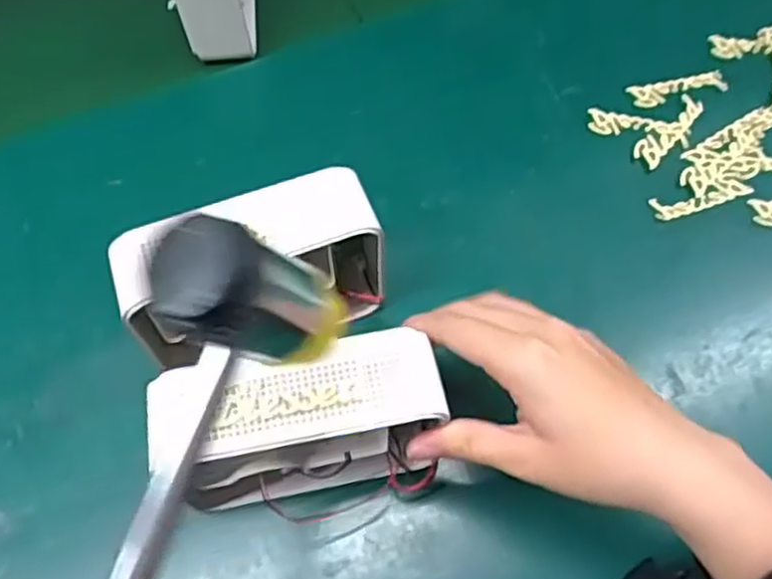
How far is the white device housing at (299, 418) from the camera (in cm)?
34.7
